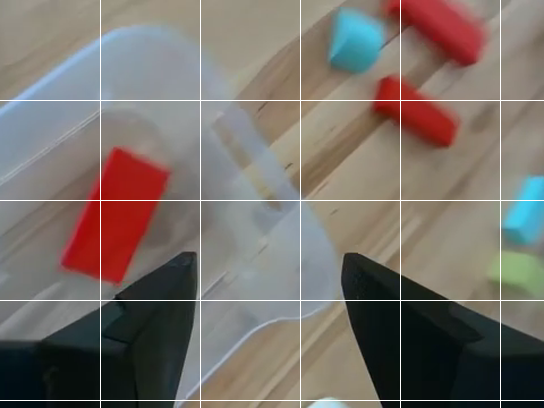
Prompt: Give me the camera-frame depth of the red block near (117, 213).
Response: Approx. 16.7 centimetres

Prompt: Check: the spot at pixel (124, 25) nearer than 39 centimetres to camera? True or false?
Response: True

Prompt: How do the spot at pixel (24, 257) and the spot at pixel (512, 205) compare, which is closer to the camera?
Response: The spot at pixel (24, 257)

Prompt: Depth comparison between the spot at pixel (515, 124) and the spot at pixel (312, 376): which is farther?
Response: The spot at pixel (515, 124)

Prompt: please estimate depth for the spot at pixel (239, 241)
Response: Approx. 23.0 centimetres

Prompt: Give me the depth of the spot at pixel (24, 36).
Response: Approx. 16.7 centimetres

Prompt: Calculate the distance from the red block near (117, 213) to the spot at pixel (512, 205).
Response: Approx. 35.9 centimetres

